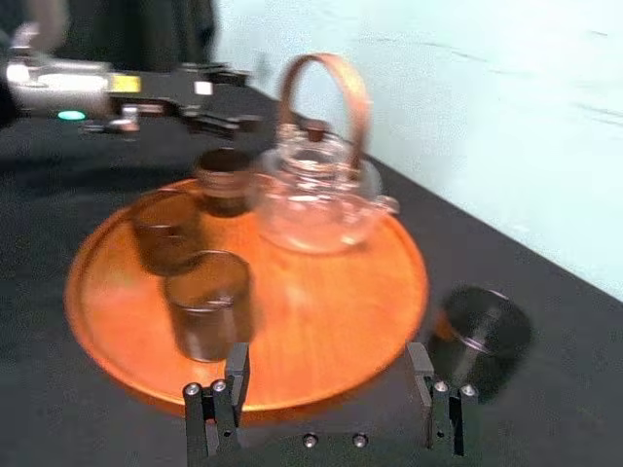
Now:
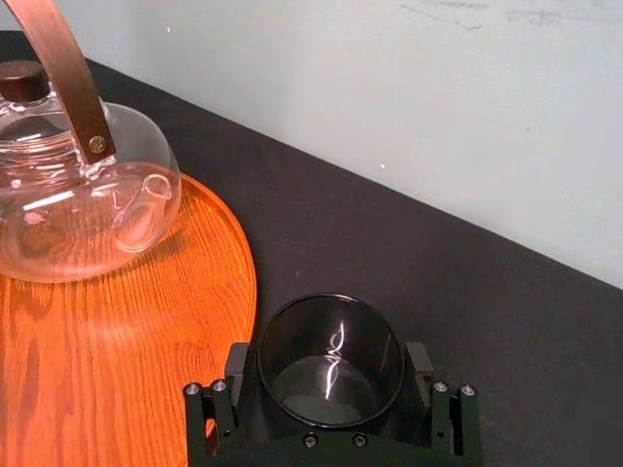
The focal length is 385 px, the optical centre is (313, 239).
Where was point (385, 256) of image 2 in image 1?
[515, 289]
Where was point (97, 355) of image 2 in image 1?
[319, 299]
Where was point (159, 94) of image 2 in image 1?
hidden
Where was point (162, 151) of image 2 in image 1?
[374, 185]
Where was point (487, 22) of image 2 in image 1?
out of view
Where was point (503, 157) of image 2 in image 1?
out of view
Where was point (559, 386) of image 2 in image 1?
out of view
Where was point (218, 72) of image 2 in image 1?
[400, 138]
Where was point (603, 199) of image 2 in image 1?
out of view
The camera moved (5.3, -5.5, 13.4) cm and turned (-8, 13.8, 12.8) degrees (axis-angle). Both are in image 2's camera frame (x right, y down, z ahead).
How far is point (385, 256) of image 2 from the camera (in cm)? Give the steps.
Match in image 1: (515, 289)
Lens distortion: small
Corrected for the turn = (515, 289) rotated by (8, -13.8, -12.8) degrees = (408, 201)
Disparity in y = 201 − 256 = -55 px
Pixels from centre = 201 − 239 = -38 px
Depth = (focal length × move down − pixels from centre × move ahead) / disparity = (385 × (-5.5) − (-38) × 13.4) / (-55) = (-2117.5 − (-509.2)) / (-55) = -1608.3 / (-55) = 29.2 cm
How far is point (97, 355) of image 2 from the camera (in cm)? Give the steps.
Match in image 1: (319, 299)
Lens distortion: small
Corrected for the turn = (319, 299) rotated by (8, -13.8, -12.8) degrees = (233, 253)
Disparity in x = 233 − 97 = 136 px
Pixels from centre = 233 − 313 = -80 px
Depth = (focal length × move right − pixels from centre × move ahead) / disparity = (385 × 5.3 − (-80) × 13.4) / 136 = (2040.5 − (-1072)) / 136 = 3112.5 / 136 = 22.9 cm
